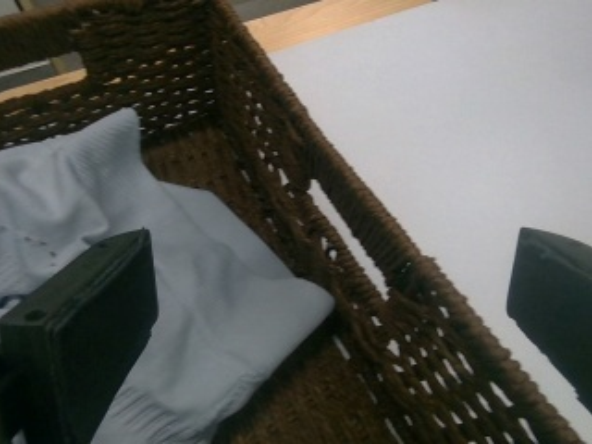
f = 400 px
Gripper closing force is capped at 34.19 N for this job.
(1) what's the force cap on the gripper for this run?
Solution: 34.19 N
(2) What's the depth of the cloth at pixel (37, 241) in this frame? In m, please.
Solution: Depth: 0.215 m.
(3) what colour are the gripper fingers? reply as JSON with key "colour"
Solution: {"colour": "black"}
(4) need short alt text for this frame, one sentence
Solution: An open robot gripper above a woven basket holding a piece of pale fabric.
(5) What's the camera's distance to the surface at (402, 128)? In m, please.
Solution: The depth is 0.357 m.
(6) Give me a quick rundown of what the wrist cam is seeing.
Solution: A brown woven basket sits on a white surface, with a crumpled pale fabric item inside it. Two dark gripper fingers show at the left and right edges, with one over the basket and the other over the white surface. Some light wood is visible along the top.
